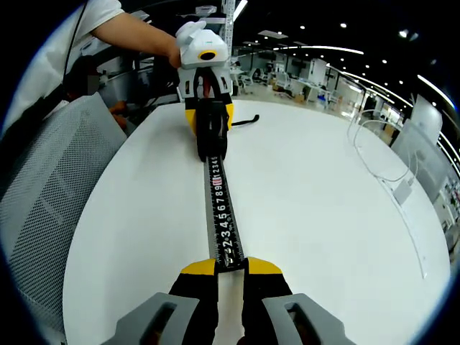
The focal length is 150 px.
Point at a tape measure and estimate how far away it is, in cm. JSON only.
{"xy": [223, 229], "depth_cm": 13.8}
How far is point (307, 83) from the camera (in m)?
3.519
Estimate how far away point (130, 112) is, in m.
0.894
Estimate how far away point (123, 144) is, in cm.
27.5
